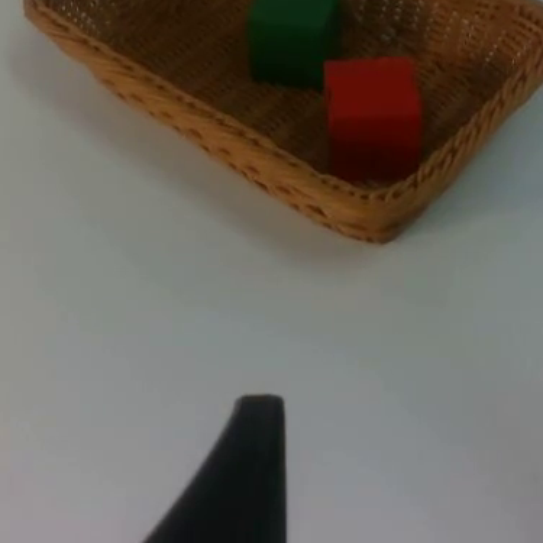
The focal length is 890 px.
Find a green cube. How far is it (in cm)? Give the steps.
Pixel: (293, 29)
Edges: (248, 31), (339, 31)
Apparent size = 339 − 248 = 91 px
Actual size ≈ 5.8 cm
Depth = focal length × actual size / apparent size = 890 × 5.8 / 91 = 56.7 cm
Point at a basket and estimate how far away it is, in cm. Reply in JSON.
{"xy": [148, 6], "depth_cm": 60.8}
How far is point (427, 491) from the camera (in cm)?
40.3
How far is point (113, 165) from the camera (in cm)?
53.8
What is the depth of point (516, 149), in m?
0.54
